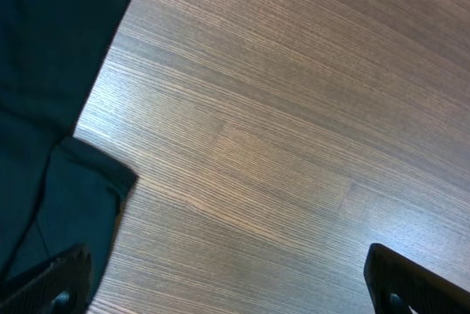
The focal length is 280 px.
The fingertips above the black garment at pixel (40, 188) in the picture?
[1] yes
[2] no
2
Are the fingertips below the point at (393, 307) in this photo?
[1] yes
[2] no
2
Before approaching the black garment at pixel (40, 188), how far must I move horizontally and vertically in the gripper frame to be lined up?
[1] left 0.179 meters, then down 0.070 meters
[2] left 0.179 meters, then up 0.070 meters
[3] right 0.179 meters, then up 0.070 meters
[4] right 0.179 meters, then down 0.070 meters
1
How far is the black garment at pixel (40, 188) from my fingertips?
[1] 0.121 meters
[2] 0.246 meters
2
